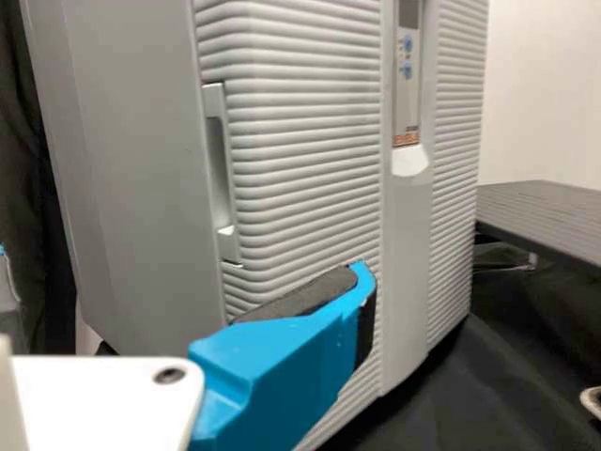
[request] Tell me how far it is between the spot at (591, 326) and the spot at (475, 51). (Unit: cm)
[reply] 33.2
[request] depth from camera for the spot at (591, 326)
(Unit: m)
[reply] 0.473
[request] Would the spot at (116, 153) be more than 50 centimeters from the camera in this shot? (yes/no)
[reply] no
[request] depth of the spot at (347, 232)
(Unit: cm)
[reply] 28.6
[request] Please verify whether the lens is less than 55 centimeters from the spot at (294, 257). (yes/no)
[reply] yes
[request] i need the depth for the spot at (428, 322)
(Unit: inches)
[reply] 15.5
